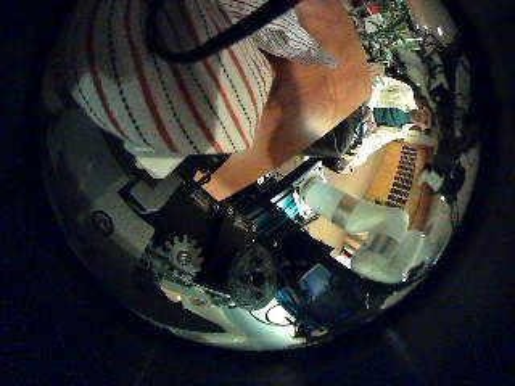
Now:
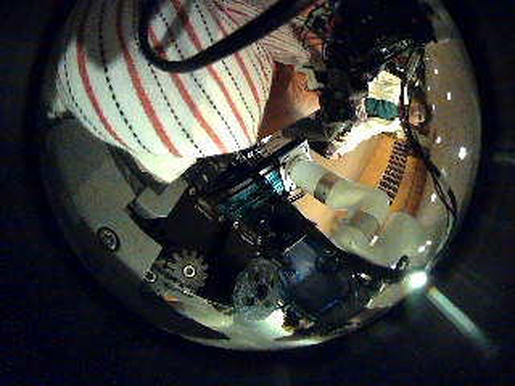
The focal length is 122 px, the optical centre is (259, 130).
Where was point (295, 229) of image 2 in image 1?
[309, 255]
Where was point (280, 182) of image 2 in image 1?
[294, 207]
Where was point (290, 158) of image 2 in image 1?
[304, 182]
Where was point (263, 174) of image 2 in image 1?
[275, 201]
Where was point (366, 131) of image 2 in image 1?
[376, 141]
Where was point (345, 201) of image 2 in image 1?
[364, 225]
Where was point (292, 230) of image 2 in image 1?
[306, 257]
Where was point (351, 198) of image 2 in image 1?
[371, 222]
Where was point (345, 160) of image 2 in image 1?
[356, 172]
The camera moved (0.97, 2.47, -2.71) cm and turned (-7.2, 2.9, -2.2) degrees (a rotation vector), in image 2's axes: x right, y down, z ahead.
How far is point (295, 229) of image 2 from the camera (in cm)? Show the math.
Same point in image 1: (309, 255)
Lens distortion: too large to triangulate
Depth ≈ 32.7 cm
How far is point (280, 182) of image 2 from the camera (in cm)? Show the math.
Same point in image 1: (294, 207)
Lens distortion: too large to triangulate
Depth ≈ 40.5 cm
